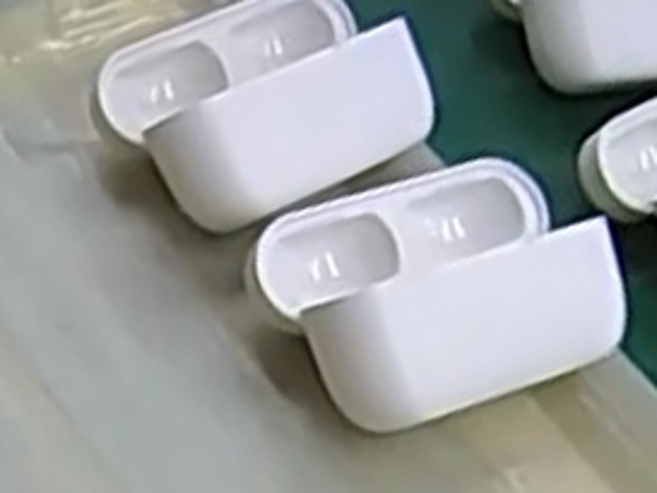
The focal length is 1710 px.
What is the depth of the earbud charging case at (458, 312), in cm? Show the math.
Edge pixels: (276, 322), (607, 222)
True size ≈ 6.8 cm
Apparent size = √((607 - 276)² + (322 - 222)²) = 346 px
Depth = focal length × true size / apparent size = 1710 × 6.8 / 346 = 33.6 cm
